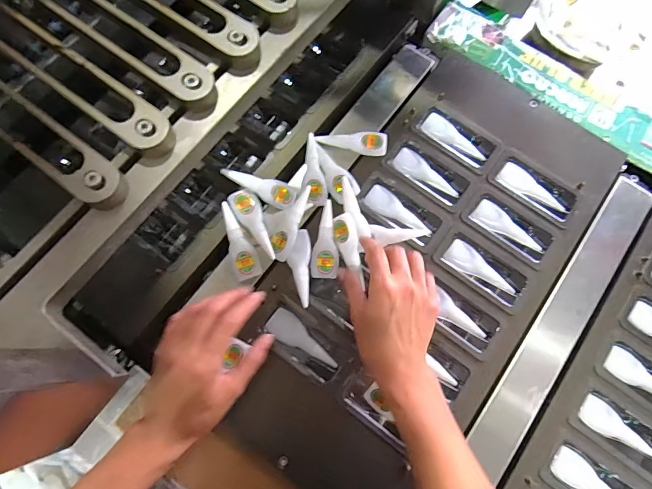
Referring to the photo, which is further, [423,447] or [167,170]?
[167,170]

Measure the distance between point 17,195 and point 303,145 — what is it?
35.0 centimetres

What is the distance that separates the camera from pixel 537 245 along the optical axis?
0.448 metres

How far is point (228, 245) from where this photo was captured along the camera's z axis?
0.426 m

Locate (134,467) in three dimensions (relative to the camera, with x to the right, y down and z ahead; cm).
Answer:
(-15.7, 18.3, 31.9)

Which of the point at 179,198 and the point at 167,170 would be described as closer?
the point at 167,170

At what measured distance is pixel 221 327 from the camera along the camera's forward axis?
0.337 metres

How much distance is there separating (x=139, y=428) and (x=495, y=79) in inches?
22.42

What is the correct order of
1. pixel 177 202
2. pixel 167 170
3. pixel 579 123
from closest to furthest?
pixel 167 170
pixel 177 202
pixel 579 123

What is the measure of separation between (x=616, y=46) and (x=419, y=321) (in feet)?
1.619

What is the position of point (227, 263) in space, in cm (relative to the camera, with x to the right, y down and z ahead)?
(-10.8, 2.0, 42.5)

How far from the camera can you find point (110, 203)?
344 mm

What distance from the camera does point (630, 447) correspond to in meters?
0.398

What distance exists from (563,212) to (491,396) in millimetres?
228

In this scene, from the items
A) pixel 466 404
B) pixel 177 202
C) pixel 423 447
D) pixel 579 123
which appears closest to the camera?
pixel 423 447

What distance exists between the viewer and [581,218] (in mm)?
456

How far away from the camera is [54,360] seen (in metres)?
0.255

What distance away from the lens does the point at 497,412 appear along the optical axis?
40.7cm

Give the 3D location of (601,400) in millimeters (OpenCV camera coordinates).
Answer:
(288, 163, 406)

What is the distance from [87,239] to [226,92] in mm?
183

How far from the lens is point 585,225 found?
454 millimetres

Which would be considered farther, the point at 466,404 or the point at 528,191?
the point at 528,191

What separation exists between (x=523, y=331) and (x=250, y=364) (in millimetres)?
291
